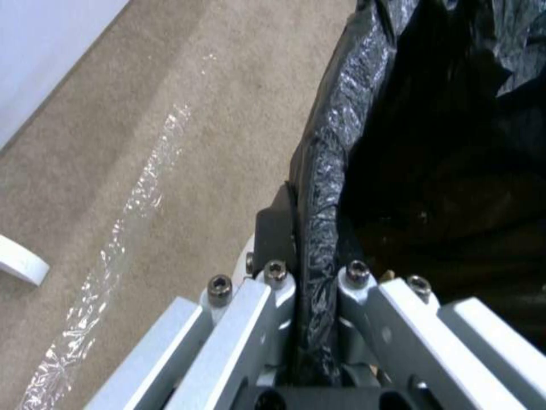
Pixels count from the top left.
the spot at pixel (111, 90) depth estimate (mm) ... 566
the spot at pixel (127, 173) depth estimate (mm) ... 519
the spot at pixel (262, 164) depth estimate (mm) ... 644
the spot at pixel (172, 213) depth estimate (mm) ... 525
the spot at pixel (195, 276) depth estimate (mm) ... 500
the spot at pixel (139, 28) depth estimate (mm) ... 648
